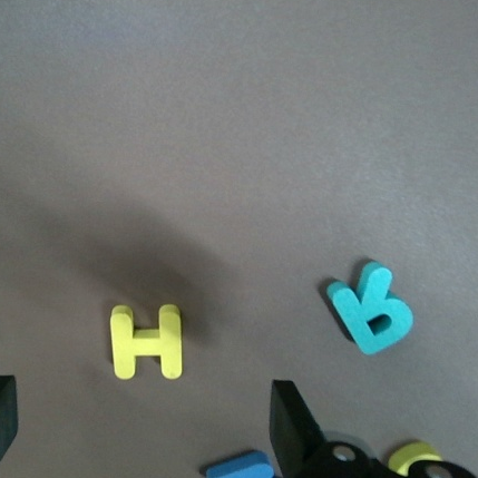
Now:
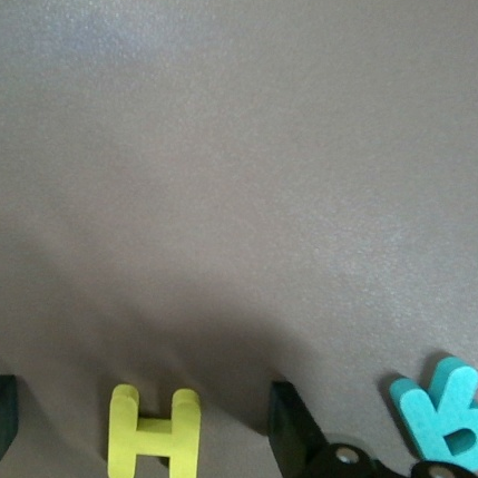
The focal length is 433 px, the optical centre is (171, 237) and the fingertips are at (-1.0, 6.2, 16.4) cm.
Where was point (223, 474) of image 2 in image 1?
[203, 364]
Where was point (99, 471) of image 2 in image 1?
[108, 370]
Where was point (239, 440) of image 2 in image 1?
[214, 339]
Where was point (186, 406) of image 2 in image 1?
[169, 317]
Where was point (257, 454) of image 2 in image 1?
[230, 348]
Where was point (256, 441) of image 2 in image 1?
[228, 338]
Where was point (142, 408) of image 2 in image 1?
[135, 320]
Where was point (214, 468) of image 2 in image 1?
[196, 361]
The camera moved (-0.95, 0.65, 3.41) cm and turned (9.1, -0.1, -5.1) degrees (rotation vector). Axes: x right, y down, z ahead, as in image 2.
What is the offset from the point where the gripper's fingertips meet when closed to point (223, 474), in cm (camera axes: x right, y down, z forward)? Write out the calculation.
Same point in image 1: (203, 364)
Lens distortion: small
Corrected for the turn = (203, 364) rotated by (-9.1, 0.1, 5.1) degrees = (190, 446)
Shift in x = 190 − 223 = -33 px
Pixels from centre = 190 − 171 = 19 px
Depth = (focal length × move right − pixels from centre × move ahead) / shift = (433 × (-0.95) − 19 × 3.41) / (-33) = (-411.35 − 64.79) / (-33) = -476.14 / (-33) = 14.4 cm
Right of the camera = (x − centre x) × depth / focal length = (223 − 171) × 14.4 / 433 = 1.7 cm
Down from the camera = (y − centre y) × depth / focal length = (474 − 237) × 14.4 / 433 = 7.9 cm
From the fingertips = (right, down, depth) − fingertips = (1.7, 7.9, 14.4) − (-1.0, 6.2, 16.4) = (2.7, 1.7, -2.0) cm
Would the fingertips close on that exact spot? maybe
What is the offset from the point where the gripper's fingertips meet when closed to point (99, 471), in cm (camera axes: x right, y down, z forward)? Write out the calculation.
Same point in image 1: (108, 370)
Lens distortion: small
Corrected for the turn = (108, 370) rotated by (-9.1, 0.1, 5.1) degrees = (89, 443)
Shift in y = 443 − 471 = -28 px
Pixels from centre = 443 − 237 = 206 px
Depth = (focal length × move down − pixels from centre × move ahead) / shift = (433 × 0.65 − 206 × 3.41) / (-28) = (281.45 − 702.46) / (-28) = -421.01 / (-28) = 15.0 cm
Right of the camera = (x − centre x) × depth / focal length = (99 − 171) × 15.0 / 433 = -2.5 cm
Down from the camera = (y − centre y) × depth / focal length = (471 − 237) × 15.0 / 433 = 8.1 cm
From the fingertips = (right, down, depth) − fingertips = (-2.5, 8.1, 15.0) − (-1.0, 6.2, 16.4) = (-1.5, 1.9, -1.4) cm
Would the fingertips close on that exact spot? no
